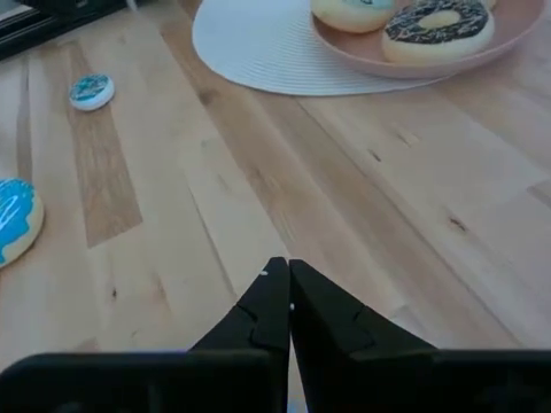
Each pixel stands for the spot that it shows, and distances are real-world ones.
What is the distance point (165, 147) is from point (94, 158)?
0.071 metres

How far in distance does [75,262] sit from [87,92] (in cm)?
20.5

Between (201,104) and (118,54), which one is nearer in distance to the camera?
(201,104)

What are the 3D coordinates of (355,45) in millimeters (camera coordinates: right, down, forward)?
(75, -152, 358)

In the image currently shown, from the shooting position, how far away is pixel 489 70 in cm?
32.2

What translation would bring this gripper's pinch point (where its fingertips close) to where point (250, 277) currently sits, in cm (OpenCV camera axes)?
(-2.0, 2.7, 13.5)

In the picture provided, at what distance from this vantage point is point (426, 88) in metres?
0.322

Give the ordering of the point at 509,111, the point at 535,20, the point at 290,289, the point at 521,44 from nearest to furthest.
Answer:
the point at 290,289
the point at 509,111
the point at 535,20
the point at 521,44

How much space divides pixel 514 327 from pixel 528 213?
7.6 centimetres

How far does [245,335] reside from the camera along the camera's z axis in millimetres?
63

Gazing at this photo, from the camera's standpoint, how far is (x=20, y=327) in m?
0.247

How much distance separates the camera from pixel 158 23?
477 millimetres

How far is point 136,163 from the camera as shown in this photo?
0.327 meters

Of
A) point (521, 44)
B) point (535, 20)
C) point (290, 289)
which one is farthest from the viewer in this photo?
point (521, 44)

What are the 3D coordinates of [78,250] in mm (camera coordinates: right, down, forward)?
(-153, 34, 279)

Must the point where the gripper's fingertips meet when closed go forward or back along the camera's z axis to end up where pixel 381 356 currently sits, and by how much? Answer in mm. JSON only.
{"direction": "back", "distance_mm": 58}

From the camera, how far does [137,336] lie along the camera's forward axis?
23.1 centimetres

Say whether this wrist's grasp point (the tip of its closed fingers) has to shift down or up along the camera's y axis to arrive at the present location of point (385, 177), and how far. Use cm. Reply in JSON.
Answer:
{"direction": "up", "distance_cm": 4.0}

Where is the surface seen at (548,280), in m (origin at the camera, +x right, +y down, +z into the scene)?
(0.150, 0.041, 0.215)

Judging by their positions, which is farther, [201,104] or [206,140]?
[201,104]

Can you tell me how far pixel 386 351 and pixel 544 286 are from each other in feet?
0.668

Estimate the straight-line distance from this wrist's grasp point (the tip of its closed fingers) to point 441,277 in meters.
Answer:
0.151

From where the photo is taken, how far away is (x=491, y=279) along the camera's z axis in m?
0.220

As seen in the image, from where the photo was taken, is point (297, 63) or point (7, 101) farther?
point (7, 101)

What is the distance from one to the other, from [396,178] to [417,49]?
0.109 m

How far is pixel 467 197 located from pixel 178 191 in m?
0.210

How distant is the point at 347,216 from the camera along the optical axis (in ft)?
0.853
